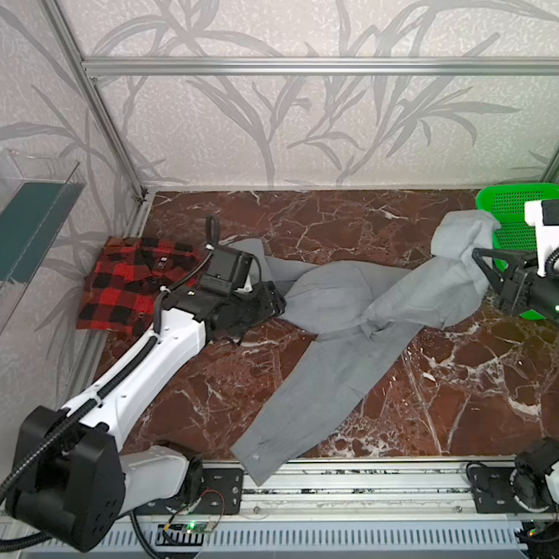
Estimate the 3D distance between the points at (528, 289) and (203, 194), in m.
0.960
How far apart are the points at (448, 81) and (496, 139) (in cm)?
24.6
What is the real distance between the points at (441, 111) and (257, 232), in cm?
58.1
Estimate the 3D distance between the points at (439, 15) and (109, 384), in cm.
90.9
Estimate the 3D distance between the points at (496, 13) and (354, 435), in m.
0.922
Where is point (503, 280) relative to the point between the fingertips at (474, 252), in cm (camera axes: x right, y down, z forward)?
2.2, 3.4, -4.4
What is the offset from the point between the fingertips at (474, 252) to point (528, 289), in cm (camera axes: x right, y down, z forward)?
3.3, 3.9, -8.8
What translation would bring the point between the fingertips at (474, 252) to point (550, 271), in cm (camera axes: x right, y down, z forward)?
4.9, 1.6, -10.8
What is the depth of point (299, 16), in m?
0.909
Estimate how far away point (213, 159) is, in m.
1.216
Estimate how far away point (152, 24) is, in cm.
92.0
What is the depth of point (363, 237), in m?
1.142
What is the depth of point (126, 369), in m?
0.480
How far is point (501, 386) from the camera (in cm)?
88.5
